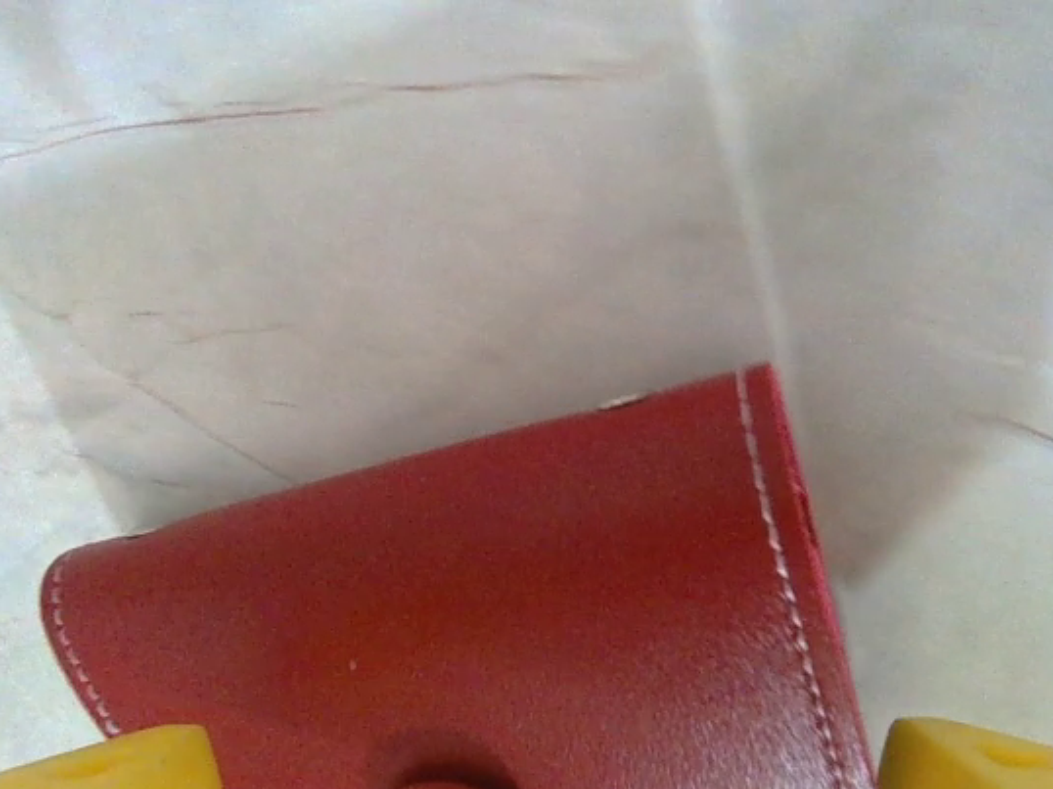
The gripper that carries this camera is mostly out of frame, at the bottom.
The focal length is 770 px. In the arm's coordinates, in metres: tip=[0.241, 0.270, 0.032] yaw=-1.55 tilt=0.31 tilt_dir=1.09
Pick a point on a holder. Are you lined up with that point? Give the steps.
Holder: pixel (464, 666)
Spot straight below the gripper: (545, 762)
Error right in the picture ≈ -0.008 m
Error up in the picture ≈ 0.014 m
Picture right, in the arm's axes = (cos(yaw), sin(yaw)) = (cos(-1.55), sin(-1.55)) = (0.021, -1.000)
Picture up, in the arm's axes = (-sin(yaw), cos(yaw)) = (1.000, 0.021)
Move = error right × picture right + error up × picture up = -0.008 × (0.021, -1.000) + 0.014 × (1.000, 0.021) = (0.014, 0.008) m
Target = tip + move = (0.241, 0.270) + (0.014, 0.008) = (0.255, 0.278) m
Distance to move = √(0.014² + 0.008²) = 0.016 m
Lined up (within 0.02 m)? 0.016 < 0.02, so yes
